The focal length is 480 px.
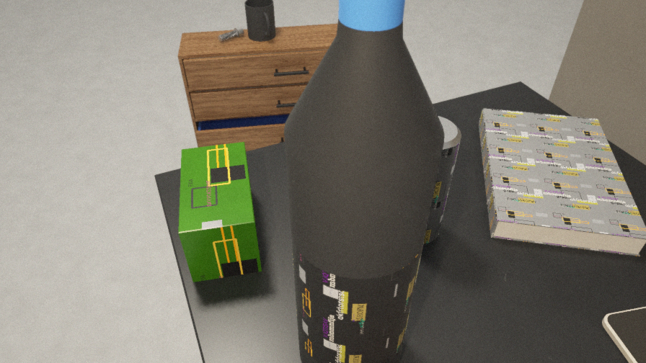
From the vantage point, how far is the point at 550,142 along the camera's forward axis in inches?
23.48

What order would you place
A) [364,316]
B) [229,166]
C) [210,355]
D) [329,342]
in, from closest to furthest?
[364,316], [329,342], [210,355], [229,166]

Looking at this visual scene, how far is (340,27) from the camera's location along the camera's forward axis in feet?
0.72

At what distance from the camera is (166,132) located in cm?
217.9

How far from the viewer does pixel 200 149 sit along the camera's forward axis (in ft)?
1.68

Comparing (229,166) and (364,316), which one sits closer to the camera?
(364,316)

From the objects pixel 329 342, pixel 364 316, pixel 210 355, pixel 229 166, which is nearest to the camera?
pixel 364 316

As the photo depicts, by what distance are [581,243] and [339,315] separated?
32.1 centimetres

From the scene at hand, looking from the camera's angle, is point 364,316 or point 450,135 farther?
point 450,135

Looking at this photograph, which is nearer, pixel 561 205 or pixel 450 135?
pixel 450 135

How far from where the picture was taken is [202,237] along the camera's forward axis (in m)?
0.43

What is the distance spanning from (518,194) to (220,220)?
32.2 centimetres

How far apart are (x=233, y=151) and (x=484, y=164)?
310 millimetres

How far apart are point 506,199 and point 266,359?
303 millimetres

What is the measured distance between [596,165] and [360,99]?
18.02 inches

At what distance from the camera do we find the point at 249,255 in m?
0.46

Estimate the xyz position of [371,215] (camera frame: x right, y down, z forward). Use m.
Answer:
(0.025, 0.018, 0.246)

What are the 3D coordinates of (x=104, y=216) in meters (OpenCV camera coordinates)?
(-0.813, 0.130, 1.774)

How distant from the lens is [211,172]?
19.01 inches

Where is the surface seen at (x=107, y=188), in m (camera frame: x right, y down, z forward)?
(-0.855, 0.027, 1.891)

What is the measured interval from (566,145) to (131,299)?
4.415 feet

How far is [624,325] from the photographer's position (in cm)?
42.2

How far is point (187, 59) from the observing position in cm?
147.2
